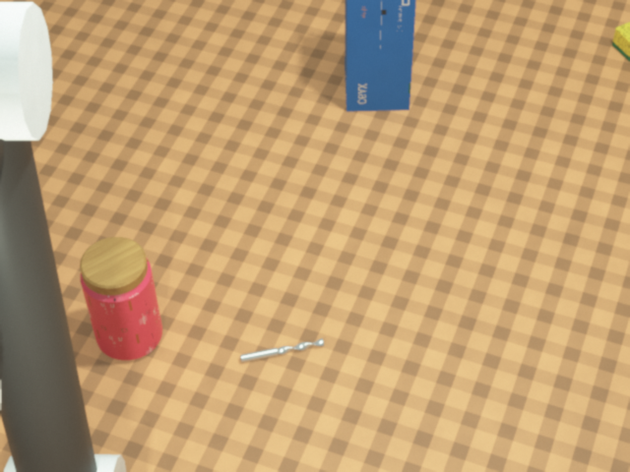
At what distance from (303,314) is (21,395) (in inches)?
17.70

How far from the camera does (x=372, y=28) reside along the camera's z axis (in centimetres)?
137.5

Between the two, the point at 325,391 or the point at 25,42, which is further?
the point at 325,391

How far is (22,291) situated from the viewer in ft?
2.697

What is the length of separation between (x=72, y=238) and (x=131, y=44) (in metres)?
0.319

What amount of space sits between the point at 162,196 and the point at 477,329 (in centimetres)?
38.9

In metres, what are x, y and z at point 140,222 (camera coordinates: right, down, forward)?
(-0.194, -0.015, 1.369)

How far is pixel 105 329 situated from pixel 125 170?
27.0cm

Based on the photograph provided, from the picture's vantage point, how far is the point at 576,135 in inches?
56.89

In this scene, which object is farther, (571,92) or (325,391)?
(571,92)

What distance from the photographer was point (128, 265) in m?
1.171

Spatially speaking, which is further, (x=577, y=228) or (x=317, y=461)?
(x=577, y=228)

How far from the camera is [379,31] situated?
1.380m

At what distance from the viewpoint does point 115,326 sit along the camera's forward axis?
1200 millimetres

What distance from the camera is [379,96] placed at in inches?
57.36

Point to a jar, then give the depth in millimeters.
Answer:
(121, 298), 1170 millimeters

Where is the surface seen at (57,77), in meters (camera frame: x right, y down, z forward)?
(-0.318, -0.196, 1.522)

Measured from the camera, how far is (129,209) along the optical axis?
138.2cm
